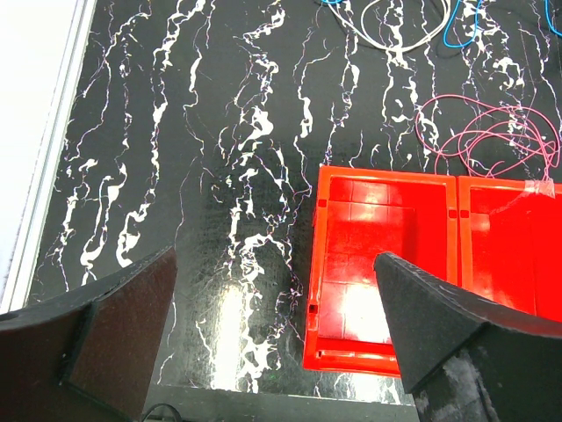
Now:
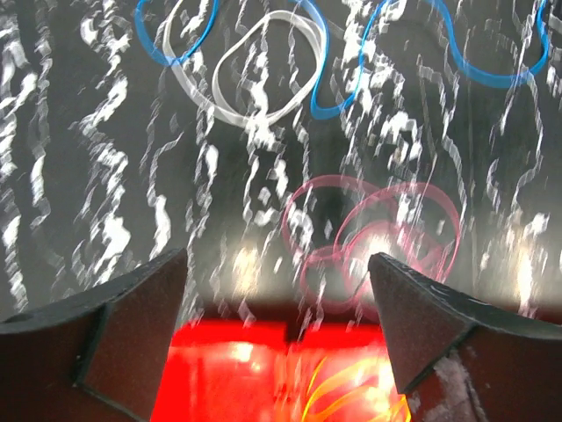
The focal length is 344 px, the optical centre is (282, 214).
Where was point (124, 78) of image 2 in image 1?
[283, 11]
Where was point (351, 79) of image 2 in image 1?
[468, 32]
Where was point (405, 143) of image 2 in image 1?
[511, 78]
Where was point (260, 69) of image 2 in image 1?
[398, 15]
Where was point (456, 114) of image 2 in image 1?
[549, 63]
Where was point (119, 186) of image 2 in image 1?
[270, 85]
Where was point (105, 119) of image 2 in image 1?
[264, 35]
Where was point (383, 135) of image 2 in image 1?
[494, 68]
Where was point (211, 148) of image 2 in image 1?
[354, 65]
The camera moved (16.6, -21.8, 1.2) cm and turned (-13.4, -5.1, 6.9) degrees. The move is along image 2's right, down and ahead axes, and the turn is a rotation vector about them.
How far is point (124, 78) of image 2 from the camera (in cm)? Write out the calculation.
Same point in image 1: (283, 11)
Lens distortion: small
Without the rotation = (283, 11) rotated by (13.4, 5.1, -6.9) degrees = (282, -118)
Shift in y = -118 - 78 = -196 px
Pixels from centre = -118 - 214 = -332 px
Depth = (focal length * move down - pixels from centre * move ahead) / shift = (344 * (-21.8) - (-332) * 1.2) / (-196) = (-7499.2 - (-398.4)) / (-196) = -7100.8 / (-196) = 36.2 cm
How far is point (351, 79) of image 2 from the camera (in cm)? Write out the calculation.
Same point in image 1: (468, 32)
Lens distortion: small
Without the rotation = (468, 32) rotated by (13.4, 5.1, -6.9) degrees = (516, -135)
Shift in y = -135 - 79 = -214 px
Pixels from centre = -135 - 214 = -349 px
Depth = (focal length * move down - pixels from centre * move ahead) / shift = (344 * (-21.8) - (-349) * 1.2) / (-214) = (-7499.2 - (-418.8)) / (-214) = -7080.4 / (-214) = 33.1 cm
